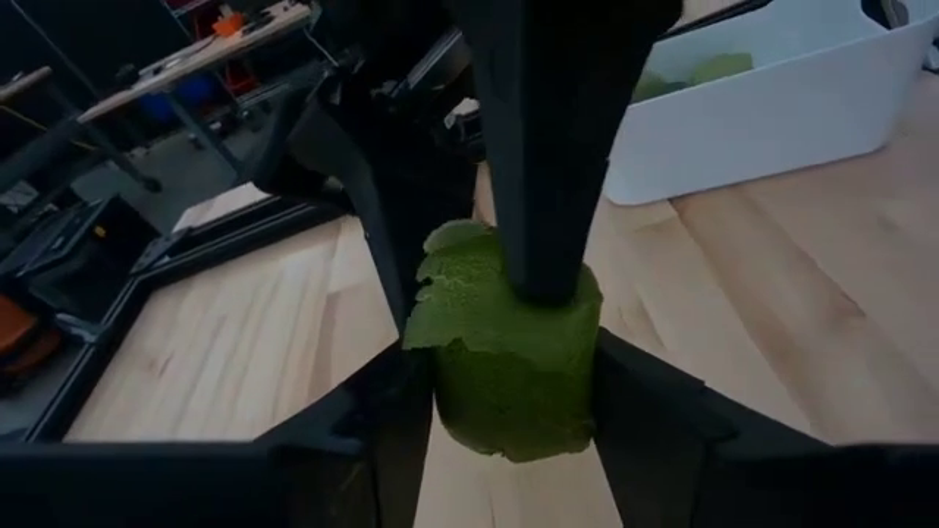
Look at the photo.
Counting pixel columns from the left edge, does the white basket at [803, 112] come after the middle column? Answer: Yes.
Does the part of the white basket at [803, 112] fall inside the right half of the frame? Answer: Yes.
